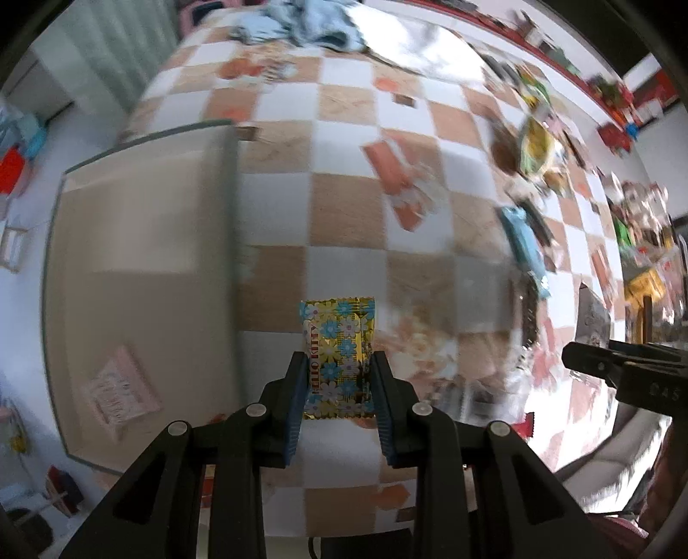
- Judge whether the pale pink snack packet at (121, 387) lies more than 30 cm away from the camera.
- No
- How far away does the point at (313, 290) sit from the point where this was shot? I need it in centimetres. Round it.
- From the lens, the point at (313, 290) is about 20 cm away.
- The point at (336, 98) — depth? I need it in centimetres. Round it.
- The point at (336, 98) is at a depth of 23 cm.
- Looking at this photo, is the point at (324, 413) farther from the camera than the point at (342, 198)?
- No
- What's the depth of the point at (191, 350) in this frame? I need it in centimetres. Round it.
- The distance between the lens and the point at (191, 350) is 18 cm.
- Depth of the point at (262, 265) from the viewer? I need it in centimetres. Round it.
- The distance from the camera to the point at (262, 265) comes out to 20 cm.
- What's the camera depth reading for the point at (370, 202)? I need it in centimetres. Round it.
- Relative to the camera, the point at (370, 202) sits at a depth of 21 cm.
